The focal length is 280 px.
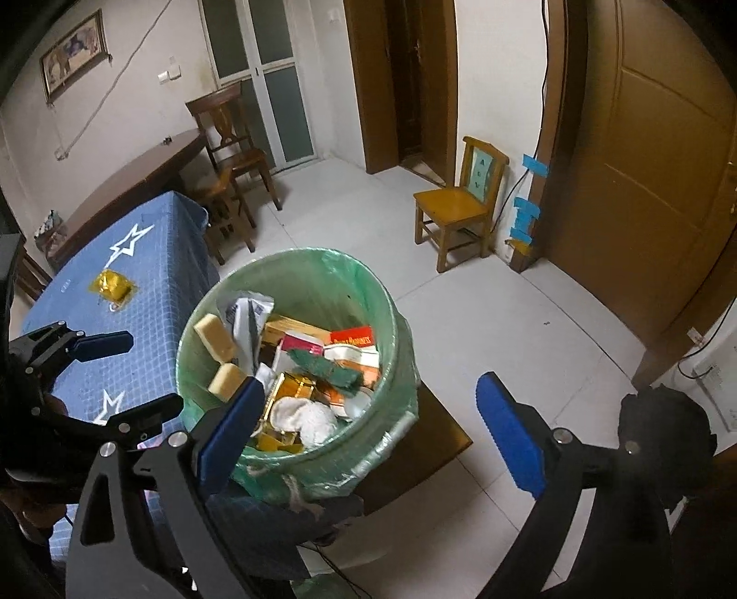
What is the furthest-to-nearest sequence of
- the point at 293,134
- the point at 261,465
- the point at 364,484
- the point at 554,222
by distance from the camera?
the point at 293,134, the point at 554,222, the point at 364,484, the point at 261,465

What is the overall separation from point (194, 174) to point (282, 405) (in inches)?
82.72

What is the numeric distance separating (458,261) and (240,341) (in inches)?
44.18

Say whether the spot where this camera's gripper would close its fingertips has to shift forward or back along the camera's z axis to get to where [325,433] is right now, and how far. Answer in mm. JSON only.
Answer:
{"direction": "forward", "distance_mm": 114}

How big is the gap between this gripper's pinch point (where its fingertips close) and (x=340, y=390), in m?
0.168

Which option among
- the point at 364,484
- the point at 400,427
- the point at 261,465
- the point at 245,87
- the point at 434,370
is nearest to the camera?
the point at 261,465

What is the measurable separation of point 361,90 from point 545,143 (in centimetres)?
127.8

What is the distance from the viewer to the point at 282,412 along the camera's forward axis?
277 millimetres

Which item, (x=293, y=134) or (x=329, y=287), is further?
(x=293, y=134)

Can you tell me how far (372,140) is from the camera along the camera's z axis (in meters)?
1.750

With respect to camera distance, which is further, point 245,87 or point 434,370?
point 245,87

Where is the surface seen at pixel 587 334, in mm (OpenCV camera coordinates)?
(896, 123, 928)

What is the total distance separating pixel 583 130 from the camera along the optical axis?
68.3 centimetres

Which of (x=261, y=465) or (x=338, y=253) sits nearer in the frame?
(x=261, y=465)

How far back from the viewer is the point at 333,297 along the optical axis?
0.360 meters

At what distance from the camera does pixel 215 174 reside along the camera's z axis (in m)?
1.533

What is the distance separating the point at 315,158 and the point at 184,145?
1.464m

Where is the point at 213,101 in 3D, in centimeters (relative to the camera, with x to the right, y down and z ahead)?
(-103.6, -132.2, 125.3)

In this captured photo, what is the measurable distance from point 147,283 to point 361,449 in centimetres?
37.9

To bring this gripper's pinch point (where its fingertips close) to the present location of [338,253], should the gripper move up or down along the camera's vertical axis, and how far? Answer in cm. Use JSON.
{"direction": "up", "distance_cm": 9.4}

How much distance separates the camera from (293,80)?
1.635m

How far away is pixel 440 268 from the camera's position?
47.22 inches

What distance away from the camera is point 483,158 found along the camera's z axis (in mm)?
972

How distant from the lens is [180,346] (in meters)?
0.248

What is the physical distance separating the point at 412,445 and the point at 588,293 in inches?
47.47

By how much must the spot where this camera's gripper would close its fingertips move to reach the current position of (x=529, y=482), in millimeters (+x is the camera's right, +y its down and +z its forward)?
(44, 15, -69)

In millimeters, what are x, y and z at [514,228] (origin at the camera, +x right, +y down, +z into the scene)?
(599, -323, 1054)
